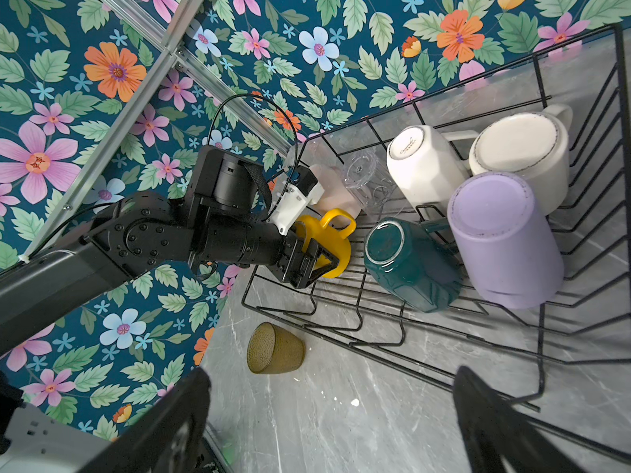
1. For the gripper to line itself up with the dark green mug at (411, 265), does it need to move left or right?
Right
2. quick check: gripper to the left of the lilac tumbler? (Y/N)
Y
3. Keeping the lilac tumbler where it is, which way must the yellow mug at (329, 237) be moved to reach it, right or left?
Right
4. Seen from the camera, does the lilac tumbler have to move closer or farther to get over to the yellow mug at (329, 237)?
Farther
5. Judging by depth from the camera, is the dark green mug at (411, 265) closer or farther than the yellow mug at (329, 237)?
Closer
